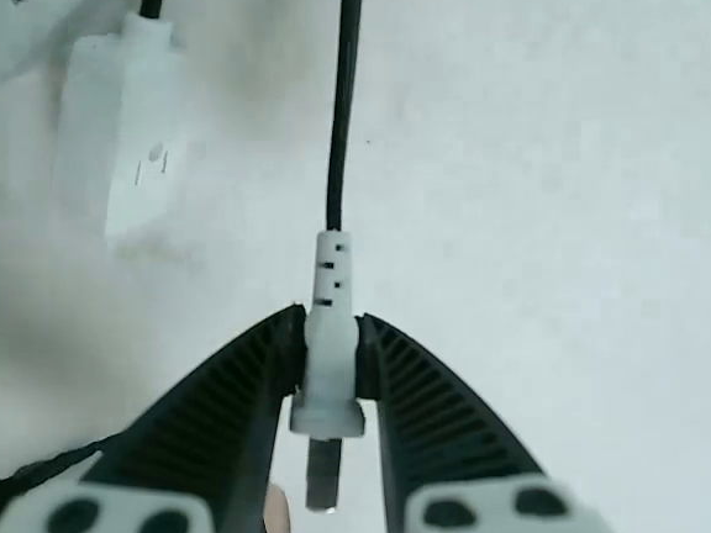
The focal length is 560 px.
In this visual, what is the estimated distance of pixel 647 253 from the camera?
177 mm

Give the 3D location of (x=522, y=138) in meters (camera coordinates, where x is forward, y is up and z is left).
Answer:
(0.159, 0.037, -0.048)

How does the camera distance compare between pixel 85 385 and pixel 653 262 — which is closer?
pixel 653 262

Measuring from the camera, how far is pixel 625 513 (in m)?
0.237

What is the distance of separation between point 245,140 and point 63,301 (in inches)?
3.51

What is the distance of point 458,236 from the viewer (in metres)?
0.176

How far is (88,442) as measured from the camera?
0.225m

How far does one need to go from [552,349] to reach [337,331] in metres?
0.103

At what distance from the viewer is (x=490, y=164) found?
0.535 feet

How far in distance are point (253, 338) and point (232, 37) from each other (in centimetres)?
8.1

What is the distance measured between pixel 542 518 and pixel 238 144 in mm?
127

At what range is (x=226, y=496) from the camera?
0.079 metres

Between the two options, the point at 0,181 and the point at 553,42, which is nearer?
the point at 553,42

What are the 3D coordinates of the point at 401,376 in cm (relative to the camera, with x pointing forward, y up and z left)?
(11.0, -2.2, -0.9)

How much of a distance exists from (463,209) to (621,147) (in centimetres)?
4.7

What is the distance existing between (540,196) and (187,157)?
10.6 cm

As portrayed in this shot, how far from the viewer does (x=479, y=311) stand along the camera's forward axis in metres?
0.190

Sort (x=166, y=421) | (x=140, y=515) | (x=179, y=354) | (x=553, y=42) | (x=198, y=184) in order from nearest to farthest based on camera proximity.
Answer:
1. (x=140, y=515)
2. (x=166, y=421)
3. (x=553, y=42)
4. (x=198, y=184)
5. (x=179, y=354)

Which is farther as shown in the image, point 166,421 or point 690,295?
point 690,295

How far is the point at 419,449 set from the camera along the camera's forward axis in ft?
0.295

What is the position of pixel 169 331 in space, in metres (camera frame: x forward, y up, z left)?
(0.197, -0.023, 0.066)

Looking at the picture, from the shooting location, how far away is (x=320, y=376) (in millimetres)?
122

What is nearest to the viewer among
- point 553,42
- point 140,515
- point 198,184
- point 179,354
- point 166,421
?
point 140,515
